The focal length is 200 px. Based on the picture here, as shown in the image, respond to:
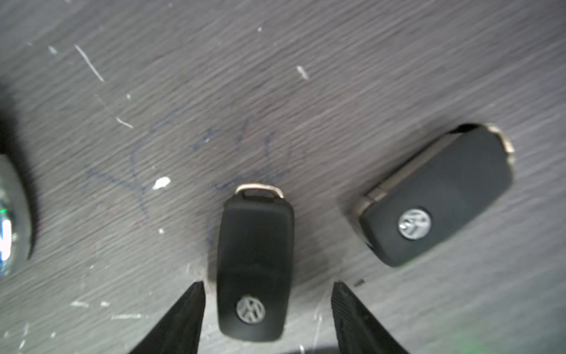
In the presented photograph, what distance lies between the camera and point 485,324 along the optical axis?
4.12 inches

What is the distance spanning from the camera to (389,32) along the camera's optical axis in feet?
0.27

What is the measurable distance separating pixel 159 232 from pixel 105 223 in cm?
2.6

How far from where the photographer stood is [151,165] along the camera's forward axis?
0.09m

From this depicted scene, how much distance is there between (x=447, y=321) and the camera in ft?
0.34

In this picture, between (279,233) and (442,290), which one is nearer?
(279,233)

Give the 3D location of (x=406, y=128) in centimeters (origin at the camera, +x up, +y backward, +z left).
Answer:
(2.1, -8.8, -5.8)

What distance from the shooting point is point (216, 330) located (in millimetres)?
107

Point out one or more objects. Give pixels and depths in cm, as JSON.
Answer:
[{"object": "black car key", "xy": [254, 263], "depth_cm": 7.9}]

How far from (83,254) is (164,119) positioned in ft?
0.26

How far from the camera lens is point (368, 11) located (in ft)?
0.26

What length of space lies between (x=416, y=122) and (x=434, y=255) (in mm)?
62

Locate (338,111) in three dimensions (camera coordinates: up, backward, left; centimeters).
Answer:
(2.7, -8.7, -2.8)

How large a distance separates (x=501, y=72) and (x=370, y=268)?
0.10 metres

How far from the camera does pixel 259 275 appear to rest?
7.9 cm

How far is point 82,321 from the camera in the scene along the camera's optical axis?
10.8cm

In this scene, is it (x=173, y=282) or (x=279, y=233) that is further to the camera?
(x=173, y=282)
